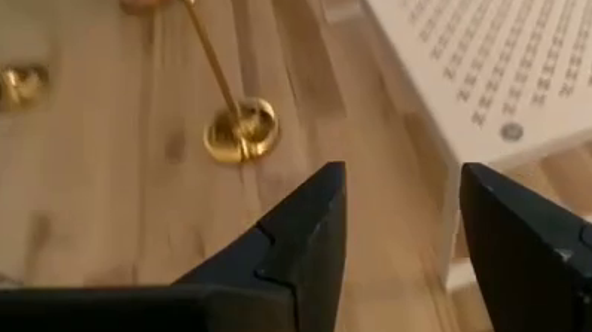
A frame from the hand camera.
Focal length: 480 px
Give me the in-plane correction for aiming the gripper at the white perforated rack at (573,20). Right 4 inches and up 0 inches.
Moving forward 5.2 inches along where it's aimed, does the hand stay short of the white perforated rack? Yes.
